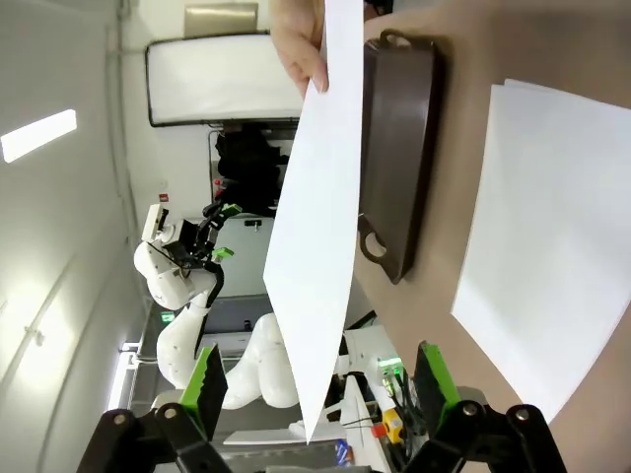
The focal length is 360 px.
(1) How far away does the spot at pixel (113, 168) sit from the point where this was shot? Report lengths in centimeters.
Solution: 347.4 cm
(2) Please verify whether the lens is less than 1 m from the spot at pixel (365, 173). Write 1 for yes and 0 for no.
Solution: 1
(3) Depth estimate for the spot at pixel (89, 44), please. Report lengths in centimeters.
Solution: 252.2 cm
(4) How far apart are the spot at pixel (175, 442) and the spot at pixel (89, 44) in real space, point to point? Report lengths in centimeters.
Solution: 382.8 cm
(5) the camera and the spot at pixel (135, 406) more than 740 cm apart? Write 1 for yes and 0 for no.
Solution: 0
